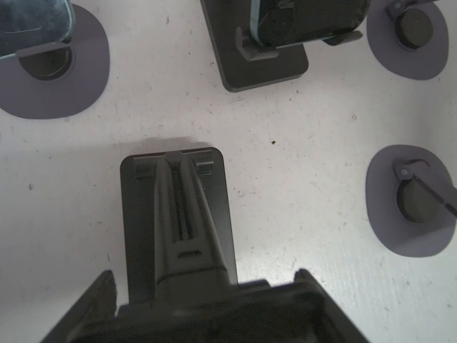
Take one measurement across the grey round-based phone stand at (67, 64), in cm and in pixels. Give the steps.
Real size ≈ 8.6 cm
Endpoints: (5, 110), (106, 37)
Size in the image = sqrt((106 - 5)^2 + (110 - 37)^2) = 125 px
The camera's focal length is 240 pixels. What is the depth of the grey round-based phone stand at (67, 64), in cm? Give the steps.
Depth = focal length * real size / size in the image = 240 * 8.6 / 125 = 16.5 cm
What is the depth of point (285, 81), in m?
0.20
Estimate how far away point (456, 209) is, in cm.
16.4
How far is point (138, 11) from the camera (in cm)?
19.2
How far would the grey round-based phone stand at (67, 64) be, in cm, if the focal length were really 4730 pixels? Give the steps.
Depth = focal length * real size / size in the image = 4730 * 8.6 / 125 = 325.4 cm
